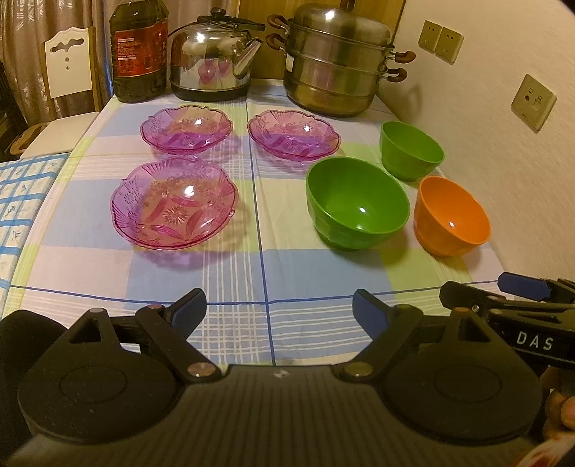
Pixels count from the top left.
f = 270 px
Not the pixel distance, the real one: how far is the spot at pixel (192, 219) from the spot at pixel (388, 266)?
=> Roughly 29.7 cm
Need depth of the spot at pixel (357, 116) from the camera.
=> Roughly 67.9 cm
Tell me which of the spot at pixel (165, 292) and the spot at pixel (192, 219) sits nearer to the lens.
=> The spot at pixel (165, 292)
